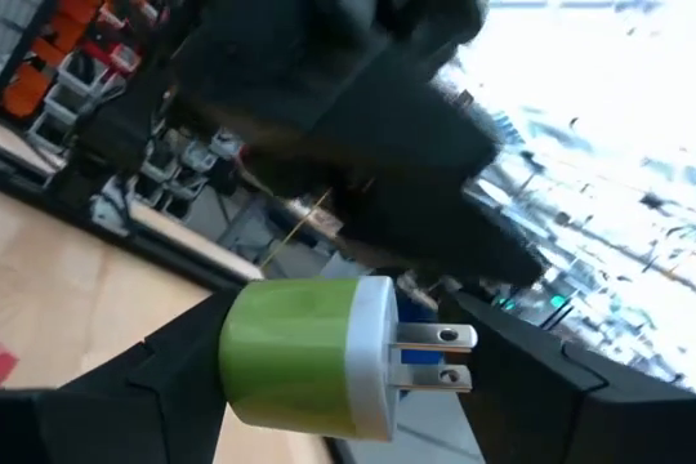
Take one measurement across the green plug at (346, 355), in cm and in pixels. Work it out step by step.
Actual size: about 3.3 cm
Opposite edges: (343, 438), (350, 278)
Size in pixels = sqrt((350 - 343)^2 + (438 - 278)^2) = 160 px
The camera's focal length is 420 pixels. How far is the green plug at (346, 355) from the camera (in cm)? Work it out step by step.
Distance from the camera = focal length * actual size / size in pixels = 420 * 3.3 / 160 = 8.7 cm
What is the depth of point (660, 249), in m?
3.418
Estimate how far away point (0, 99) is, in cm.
209.9
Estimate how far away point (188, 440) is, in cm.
7.3
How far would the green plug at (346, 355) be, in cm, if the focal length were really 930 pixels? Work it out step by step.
Distance from the camera = focal length * actual size / size in pixels = 930 * 3.3 / 160 = 19.2 cm
